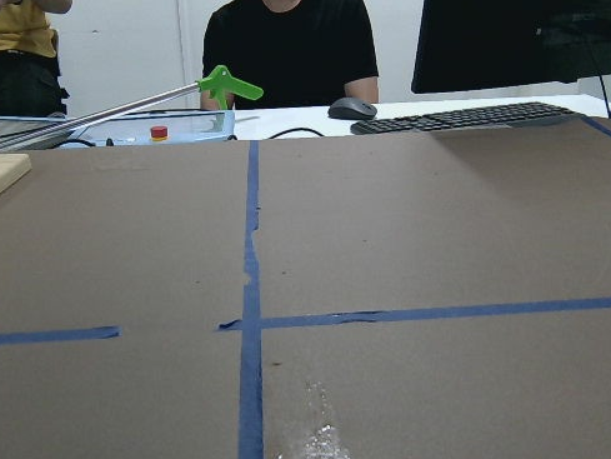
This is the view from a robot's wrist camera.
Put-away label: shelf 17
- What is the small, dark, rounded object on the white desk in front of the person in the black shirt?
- A computer mouse
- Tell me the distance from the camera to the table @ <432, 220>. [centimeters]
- approximately 45.1 centimetres
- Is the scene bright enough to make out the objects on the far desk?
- Yes, the indoor lighting is bright enough to see them, though the picture is a little soft.
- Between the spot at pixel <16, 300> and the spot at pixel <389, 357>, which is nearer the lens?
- the spot at pixel <389, 357>
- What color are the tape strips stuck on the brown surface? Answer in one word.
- Blue
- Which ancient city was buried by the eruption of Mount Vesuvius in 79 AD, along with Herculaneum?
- Pompeii was buried by that eruption along with Herculaneum.
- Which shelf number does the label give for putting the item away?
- The label says it goes on shelf 17.
